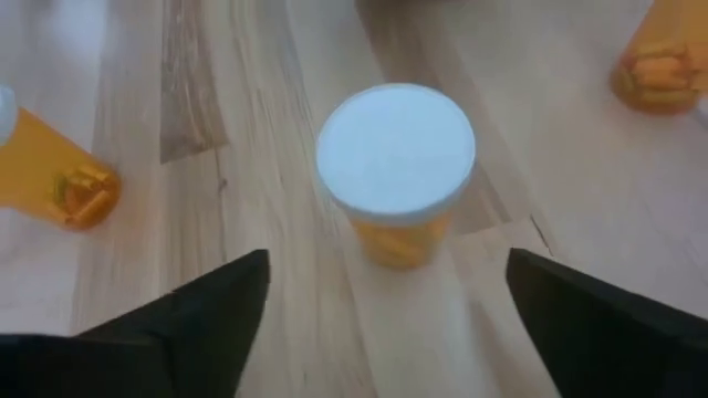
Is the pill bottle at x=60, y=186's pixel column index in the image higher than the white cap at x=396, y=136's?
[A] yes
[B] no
[B] no
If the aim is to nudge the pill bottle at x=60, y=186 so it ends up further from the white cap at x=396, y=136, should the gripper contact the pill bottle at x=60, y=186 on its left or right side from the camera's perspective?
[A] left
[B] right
[B] right
